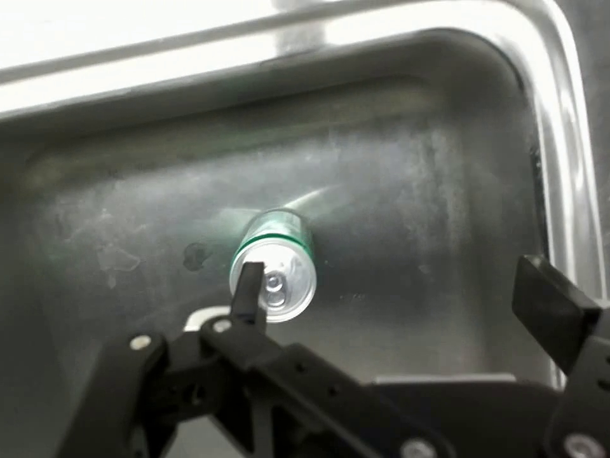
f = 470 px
camera-to-spot at pixel x=384, y=323 distance (centimetres) = 37.0
measured depth of the spot at pixel x=504, y=417 (centimetres) = 8.8
the spot at pixel x=312, y=380-the spot at pixel x=361, y=133 closer to camera = spot at pixel x=312, y=380
the spot at pixel x=75, y=187 or the spot at pixel x=559, y=424 farther away = spot at pixel x=75, y=187
range to the spot at pixel x=347, y=93 (centimetres) = 33.9
